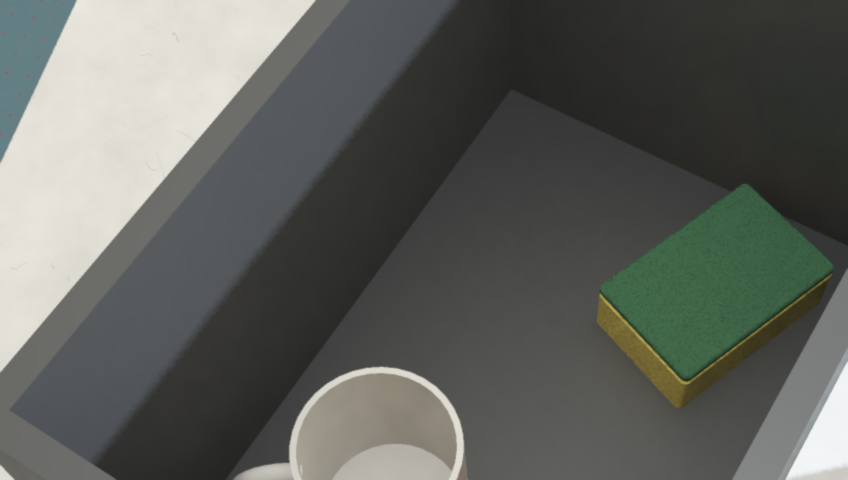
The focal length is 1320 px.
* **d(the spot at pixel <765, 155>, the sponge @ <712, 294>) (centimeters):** 8.9
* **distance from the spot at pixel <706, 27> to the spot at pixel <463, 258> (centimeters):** 18.9
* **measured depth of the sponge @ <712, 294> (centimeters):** 68.2
